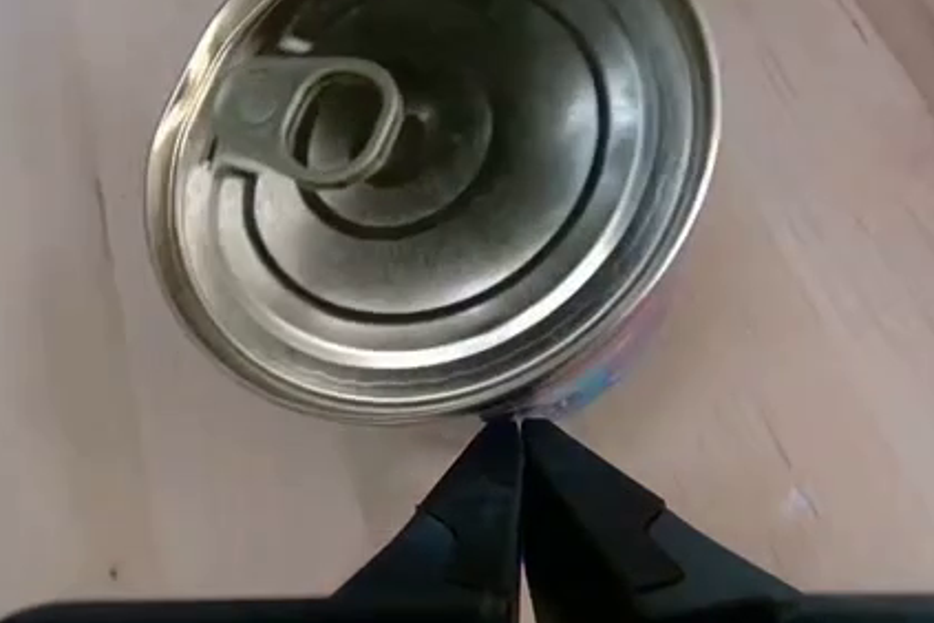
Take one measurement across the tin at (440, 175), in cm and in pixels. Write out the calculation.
Real span ~ 8.5 cm
Edge pixels: (149, 175), (709, 175)
Apparent span = 709 - 149 = 560 px
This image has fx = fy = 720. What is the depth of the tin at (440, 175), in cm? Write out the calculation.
Depth = focal length * real span / apparent span = 720 * 8.5 / 560 = 10.9 cm
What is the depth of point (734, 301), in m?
0.127
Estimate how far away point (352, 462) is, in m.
0.138
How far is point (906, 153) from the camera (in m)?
0.126
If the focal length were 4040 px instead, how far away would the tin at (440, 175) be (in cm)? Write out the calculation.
Depth = focal length * real span / apparent span = 4040 * 8.5 / 560 = 61.3 cm
